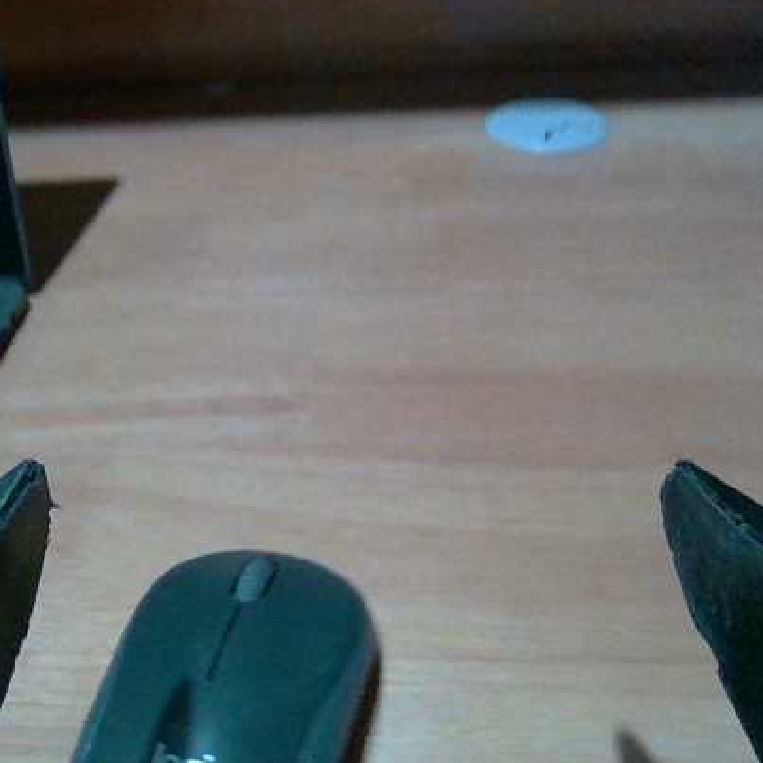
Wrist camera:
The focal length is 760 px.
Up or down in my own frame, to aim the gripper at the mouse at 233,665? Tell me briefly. It's down.
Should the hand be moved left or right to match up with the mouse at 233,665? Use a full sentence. From the hand's current position, the mouse at 233,665 is to the left.
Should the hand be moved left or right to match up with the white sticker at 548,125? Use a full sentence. From the hand's current position, the white sticker at 548,125 is to the right.
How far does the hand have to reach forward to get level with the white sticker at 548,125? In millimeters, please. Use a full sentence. The fingertips would draw level with the white sticker at 548,125 after a forward move of 364 millimeters.
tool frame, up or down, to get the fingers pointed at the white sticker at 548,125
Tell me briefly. The gripper should go down.
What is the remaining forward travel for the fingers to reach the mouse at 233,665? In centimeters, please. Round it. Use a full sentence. In the gripper's forward direction, the gap from the tips to the mouse at 233,665 measures 2 centimeters.
